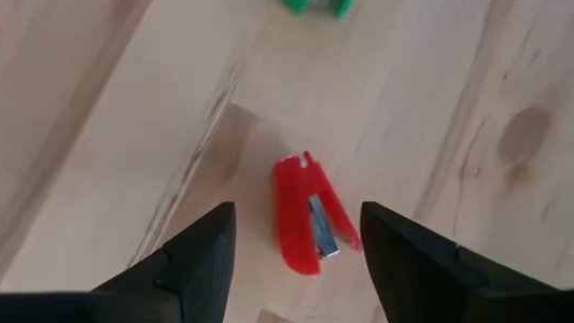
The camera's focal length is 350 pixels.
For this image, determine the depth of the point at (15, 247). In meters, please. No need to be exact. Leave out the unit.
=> 0.12
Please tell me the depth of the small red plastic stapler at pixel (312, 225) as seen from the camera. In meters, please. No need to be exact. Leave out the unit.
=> 0.11
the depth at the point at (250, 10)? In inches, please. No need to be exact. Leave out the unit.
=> 5
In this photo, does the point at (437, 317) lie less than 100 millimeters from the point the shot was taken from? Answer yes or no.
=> yes
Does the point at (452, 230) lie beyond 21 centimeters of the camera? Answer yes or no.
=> no
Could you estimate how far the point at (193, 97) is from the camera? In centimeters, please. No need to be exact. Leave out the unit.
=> 13
